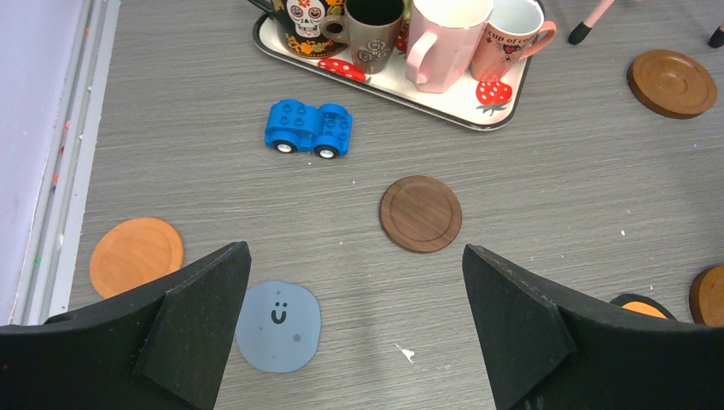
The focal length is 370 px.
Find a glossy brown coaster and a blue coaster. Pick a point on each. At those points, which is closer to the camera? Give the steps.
Glossy brown coaster: pixel (421, 213), depth ~ 40.1 cm
Blue coaster: pixel (280, 318), depth ~ 35.6 cm
Depths: 35.6 < 40.1
Closer to the camera: blue coaster
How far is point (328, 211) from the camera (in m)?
0.402
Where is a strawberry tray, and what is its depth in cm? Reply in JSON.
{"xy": [461, 106], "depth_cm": 46.1}
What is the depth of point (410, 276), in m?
0.379
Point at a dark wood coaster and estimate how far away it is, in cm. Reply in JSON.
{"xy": [707, 286], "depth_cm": 37.7}
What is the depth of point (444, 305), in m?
0.368
